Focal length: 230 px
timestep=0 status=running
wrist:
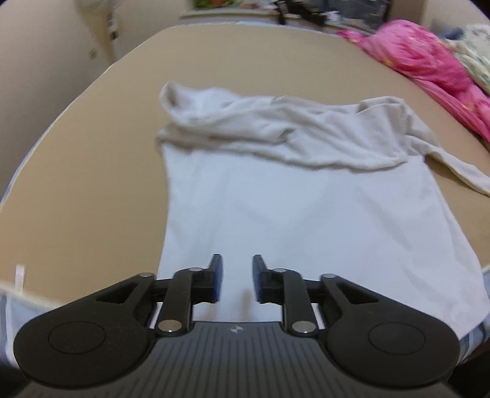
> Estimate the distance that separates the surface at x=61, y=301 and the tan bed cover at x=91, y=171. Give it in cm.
Around 22.6 centimeters.
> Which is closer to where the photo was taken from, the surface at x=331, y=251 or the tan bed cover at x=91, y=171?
The surface at x=331, y=251.
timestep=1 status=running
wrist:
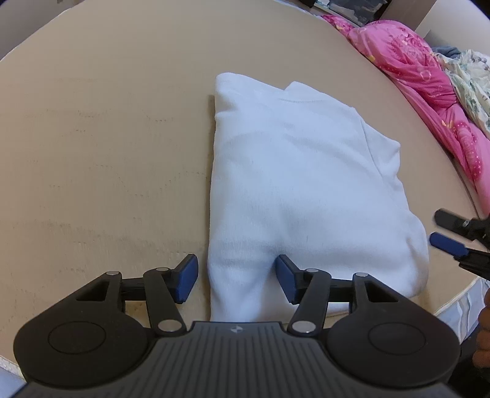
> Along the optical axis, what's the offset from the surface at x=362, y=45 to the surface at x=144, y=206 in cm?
Around -65.7 centimeters.
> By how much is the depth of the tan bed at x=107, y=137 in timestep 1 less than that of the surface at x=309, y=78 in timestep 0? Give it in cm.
41.0 centimeters.
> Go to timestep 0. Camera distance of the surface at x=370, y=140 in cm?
Around 33.9 centimeters.
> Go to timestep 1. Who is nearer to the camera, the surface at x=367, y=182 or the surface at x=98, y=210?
The surface at x=98, y=210.
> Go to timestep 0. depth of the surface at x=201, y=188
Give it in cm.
Around 30.5 centimeters.
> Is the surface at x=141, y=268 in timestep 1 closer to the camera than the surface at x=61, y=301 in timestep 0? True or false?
True.
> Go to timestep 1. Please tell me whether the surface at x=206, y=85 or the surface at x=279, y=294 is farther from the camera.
The surface at x=206, y=85.
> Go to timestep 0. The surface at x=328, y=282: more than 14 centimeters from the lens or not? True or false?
False.
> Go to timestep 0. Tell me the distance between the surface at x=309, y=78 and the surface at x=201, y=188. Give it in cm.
Around 52.5 centimeters.
